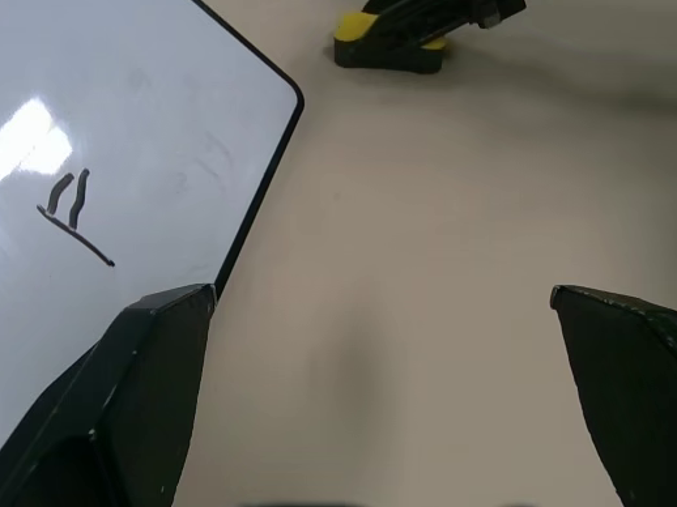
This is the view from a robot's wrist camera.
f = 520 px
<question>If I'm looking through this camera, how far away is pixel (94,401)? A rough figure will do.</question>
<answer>Its depth is about 6 centimeters.</answer>
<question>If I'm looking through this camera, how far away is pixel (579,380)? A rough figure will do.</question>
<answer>Its depth is about 9 centimeters.</answer>
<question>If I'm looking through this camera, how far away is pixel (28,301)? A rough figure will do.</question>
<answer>Its depth is about 14 centimeters.</answer>
